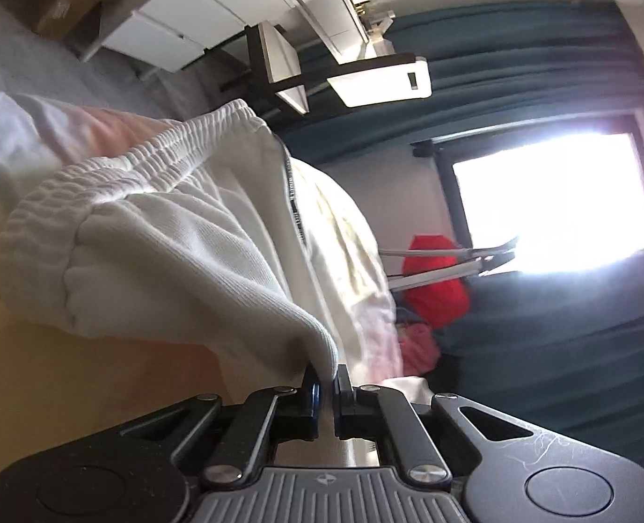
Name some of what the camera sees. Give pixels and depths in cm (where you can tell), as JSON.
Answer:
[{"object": "dark chair", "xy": [277, 66], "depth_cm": 124.5}, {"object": "pale bedsheet", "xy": [66, 384]}, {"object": "red garment", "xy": [442, 302], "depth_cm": 145.6}, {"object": "bright window", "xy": [553, 201]}]

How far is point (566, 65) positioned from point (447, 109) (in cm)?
82.1

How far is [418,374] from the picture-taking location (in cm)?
150.3

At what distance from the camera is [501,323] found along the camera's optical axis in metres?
1.585

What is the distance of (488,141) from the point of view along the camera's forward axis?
1.719 m

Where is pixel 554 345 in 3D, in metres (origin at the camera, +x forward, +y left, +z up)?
(1.491, -1.224, -0.418)

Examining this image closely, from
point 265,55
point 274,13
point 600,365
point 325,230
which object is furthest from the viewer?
point 600,365

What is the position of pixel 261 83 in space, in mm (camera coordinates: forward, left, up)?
(1176, 224, 671)

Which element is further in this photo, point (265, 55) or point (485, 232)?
point (485, 232)

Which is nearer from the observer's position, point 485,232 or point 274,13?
point 274,13

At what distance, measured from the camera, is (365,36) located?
1199 mm

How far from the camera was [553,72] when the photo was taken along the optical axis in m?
1.402

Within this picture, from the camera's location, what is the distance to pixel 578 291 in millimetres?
1444

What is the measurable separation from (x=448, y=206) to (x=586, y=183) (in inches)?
34.58

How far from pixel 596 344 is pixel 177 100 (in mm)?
2369

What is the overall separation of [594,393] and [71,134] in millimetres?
2215

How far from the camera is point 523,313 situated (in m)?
1.547

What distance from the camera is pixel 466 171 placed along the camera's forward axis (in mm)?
1793
